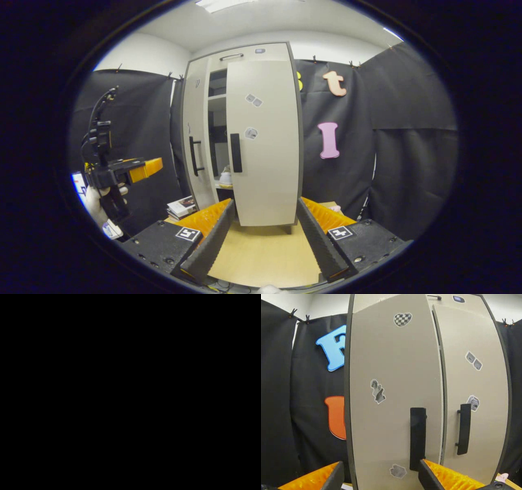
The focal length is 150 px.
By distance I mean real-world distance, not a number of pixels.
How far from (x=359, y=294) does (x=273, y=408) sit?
2.686ft

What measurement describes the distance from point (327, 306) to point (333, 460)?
5.718 feet

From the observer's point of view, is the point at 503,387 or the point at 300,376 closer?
the point at 503,387

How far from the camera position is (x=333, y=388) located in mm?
920

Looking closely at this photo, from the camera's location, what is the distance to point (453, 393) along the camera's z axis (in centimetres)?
30.0

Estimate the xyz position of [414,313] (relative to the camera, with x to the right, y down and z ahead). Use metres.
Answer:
(0.057, -0.210, 0.306)

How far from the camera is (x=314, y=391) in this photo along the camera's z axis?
0.89m

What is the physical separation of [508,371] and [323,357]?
40.61 inches

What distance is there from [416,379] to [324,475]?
0.869ft

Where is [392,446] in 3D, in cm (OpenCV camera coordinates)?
(0.4, 14.9, 34.1)

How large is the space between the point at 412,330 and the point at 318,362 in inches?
32.41

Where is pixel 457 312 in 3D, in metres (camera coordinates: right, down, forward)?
(0.180, -0.247, 0.322)

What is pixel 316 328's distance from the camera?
919 millimetres

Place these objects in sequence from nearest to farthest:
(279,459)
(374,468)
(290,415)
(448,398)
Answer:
(448,398) → (374,468) → (279,459) → (290,415)

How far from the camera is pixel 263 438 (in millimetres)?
568

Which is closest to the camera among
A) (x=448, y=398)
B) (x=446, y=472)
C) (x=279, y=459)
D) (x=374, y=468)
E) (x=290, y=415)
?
(x=446, y=472)

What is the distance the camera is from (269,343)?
25.11 inches

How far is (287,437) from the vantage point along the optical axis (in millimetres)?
741

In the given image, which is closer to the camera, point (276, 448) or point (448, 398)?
point (448, 398)

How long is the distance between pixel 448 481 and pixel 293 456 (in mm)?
1031

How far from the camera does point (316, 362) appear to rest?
0.92m

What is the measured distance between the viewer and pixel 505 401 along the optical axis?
350 millimetres
